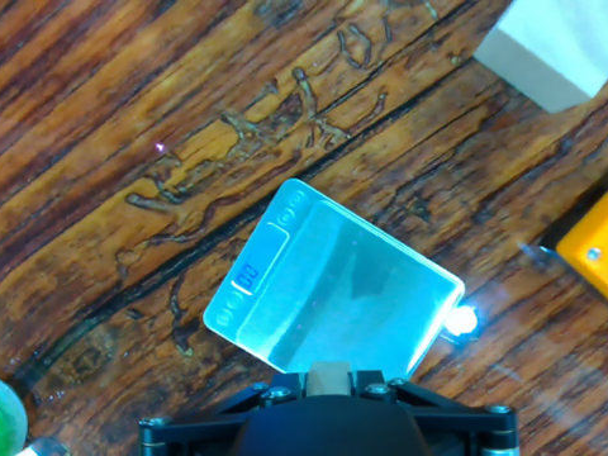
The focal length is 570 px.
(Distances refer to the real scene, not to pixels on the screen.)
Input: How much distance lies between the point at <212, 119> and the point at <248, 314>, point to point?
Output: 11.8 centimeters.
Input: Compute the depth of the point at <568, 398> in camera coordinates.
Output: 33.8 centimeters.
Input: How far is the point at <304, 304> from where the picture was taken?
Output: 33.8 centimeters.
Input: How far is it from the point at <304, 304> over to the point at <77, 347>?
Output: 14.5 centimeters.
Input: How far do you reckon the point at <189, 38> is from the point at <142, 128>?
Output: 6.0 centimeters.
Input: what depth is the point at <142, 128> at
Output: 34.8 centimeters.
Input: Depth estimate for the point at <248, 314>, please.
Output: 34.0 centimeters.
